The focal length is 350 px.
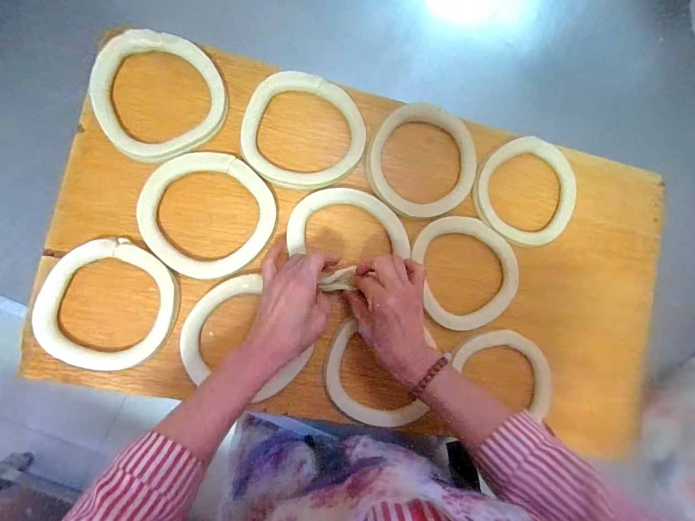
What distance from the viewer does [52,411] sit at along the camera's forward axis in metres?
1.262

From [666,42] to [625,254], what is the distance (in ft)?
1.317

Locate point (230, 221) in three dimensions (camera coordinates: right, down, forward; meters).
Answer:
(-0.145, -0.048, 0.431)

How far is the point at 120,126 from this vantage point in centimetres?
41.3

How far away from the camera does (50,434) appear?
1230mm

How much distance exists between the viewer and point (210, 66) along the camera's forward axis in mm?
423

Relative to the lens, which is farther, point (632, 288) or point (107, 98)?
point (632, 288)

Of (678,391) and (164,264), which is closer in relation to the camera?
(164,264)

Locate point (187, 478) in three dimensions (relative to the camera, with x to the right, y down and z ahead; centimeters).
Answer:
(-12.7, 17.3, 27.6)

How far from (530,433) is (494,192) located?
0.304 meters

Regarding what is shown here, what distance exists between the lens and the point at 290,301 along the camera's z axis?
0.347 m

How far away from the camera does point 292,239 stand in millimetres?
428

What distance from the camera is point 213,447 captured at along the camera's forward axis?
293mm

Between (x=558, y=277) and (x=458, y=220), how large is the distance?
197mm

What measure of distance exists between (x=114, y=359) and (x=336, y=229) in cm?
30.0

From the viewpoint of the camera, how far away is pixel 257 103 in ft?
1.418

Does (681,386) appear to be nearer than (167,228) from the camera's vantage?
No

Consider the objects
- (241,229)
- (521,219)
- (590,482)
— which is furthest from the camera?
(521,219)

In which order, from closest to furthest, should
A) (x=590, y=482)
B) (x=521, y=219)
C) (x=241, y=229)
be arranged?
1. (x=590, y=482)
2. (x=241, y=229)
3. (x=521, y=219)

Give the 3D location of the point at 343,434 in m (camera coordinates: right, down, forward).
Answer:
(-0.005, 0.215, 0.432)

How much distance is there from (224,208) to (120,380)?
0.767ft

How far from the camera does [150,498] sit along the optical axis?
0.253 m

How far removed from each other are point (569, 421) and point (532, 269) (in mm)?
220
